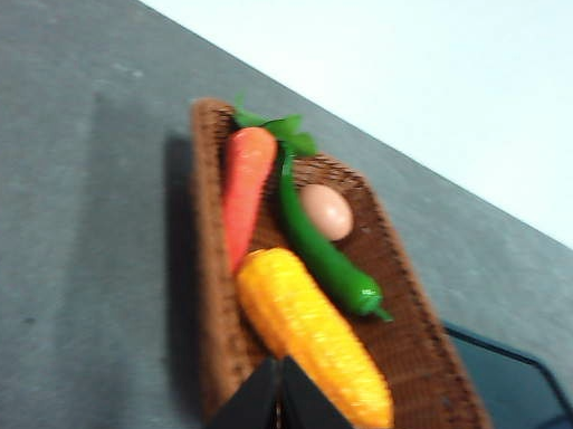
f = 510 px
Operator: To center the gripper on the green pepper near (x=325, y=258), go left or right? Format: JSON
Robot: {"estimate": "right"}
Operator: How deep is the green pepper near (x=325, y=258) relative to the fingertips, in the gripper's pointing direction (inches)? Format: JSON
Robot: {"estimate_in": 10.9}
